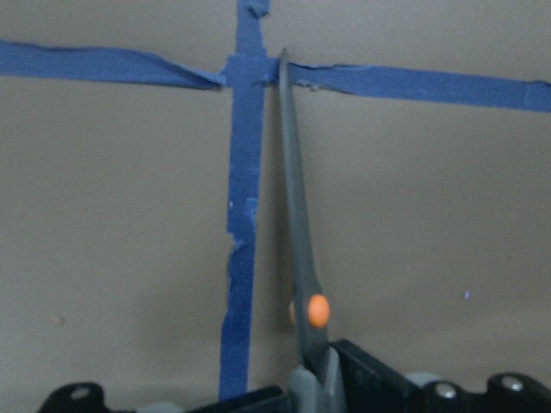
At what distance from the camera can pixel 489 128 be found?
0.463 feet

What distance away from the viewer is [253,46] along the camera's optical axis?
0.125 meters

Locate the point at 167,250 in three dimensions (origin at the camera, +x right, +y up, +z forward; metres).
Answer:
(-0.036, -0.014, 0.130)

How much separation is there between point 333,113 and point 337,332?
0.077 meters

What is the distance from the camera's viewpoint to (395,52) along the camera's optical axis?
0.132 m

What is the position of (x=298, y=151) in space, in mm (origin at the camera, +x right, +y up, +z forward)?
(7, 18, 131)

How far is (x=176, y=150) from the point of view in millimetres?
126

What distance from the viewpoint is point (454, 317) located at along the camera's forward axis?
0.150 metres

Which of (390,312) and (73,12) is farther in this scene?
(390,312)

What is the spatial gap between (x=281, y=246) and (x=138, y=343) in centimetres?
5.8

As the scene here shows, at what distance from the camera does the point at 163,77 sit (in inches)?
4.81

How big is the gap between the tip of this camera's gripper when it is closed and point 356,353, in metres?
0.035

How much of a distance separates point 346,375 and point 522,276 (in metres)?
0.080

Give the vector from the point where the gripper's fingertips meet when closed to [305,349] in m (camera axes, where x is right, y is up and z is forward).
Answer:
(-0.003, 0.011, -0.028)

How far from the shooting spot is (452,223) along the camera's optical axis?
14.4cm

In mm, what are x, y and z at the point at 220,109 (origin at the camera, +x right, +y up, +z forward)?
(-18, 31, 125)

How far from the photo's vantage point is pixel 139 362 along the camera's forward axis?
134 mm

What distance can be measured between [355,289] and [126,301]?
0.256ft

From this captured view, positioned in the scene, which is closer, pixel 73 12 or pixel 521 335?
pixel 73 12

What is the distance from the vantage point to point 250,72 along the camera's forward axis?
12.6 centimetres

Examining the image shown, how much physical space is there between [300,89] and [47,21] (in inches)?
3.04

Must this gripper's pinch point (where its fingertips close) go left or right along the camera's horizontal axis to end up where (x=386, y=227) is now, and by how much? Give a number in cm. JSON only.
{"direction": "right", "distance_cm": 2.7}

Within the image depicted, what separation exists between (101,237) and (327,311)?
0.253 feet
